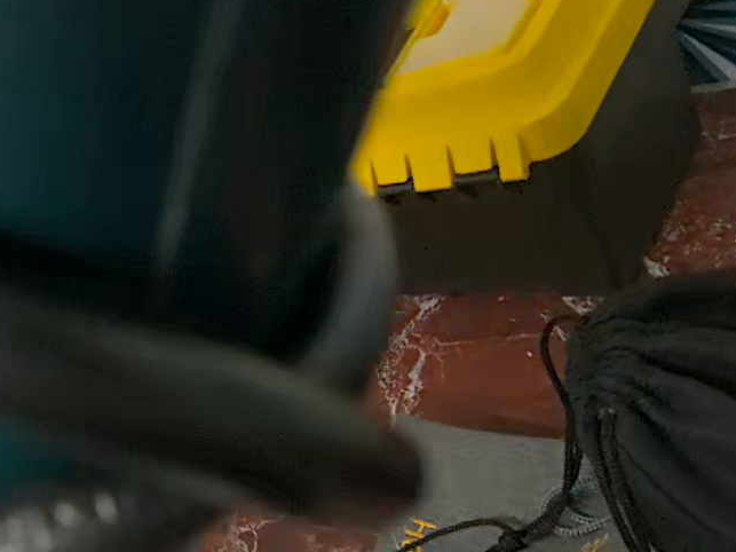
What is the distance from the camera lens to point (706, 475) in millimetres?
326

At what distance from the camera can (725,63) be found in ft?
2.35

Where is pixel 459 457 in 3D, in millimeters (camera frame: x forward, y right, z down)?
(473, 47, 96)

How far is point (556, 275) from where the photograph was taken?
59.7 centimetres

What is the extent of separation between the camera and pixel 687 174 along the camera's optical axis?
0.65 m

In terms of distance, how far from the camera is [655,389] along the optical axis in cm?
33.9

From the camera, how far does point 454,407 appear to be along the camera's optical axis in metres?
0.59

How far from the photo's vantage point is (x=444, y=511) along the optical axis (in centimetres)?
45.3

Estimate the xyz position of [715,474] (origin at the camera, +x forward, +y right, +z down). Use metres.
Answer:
(0.324, 0.112, 0.067)

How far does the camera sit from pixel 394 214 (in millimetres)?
589

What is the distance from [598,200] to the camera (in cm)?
54.2

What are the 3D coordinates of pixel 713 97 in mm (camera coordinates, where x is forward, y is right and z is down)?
(690, 218, -107)
